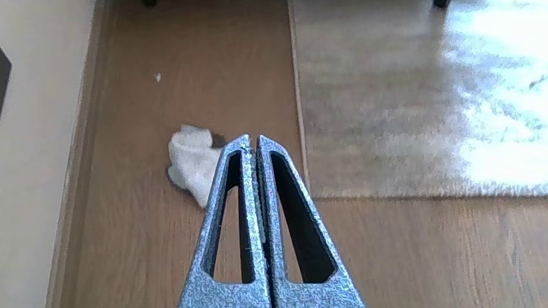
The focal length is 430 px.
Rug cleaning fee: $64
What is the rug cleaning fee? The rug cleaning fee is $64.
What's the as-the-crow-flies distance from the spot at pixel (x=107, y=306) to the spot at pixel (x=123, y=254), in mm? 89
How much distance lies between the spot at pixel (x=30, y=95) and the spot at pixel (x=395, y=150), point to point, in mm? 631
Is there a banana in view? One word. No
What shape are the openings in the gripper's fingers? The openings are long and narrow, widening towards the bottom of the photo.
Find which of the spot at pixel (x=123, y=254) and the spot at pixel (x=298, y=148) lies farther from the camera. spot at pixel (x=298, y=148)
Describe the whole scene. A gripper with two speckled blue-grey fingers points across a brown wood-look floor. A crumpled pale cloth lies on the floor, and a greyish-brown rug catches bright light on the right. A pale wall runs along the left side.
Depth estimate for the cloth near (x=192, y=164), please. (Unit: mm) 738
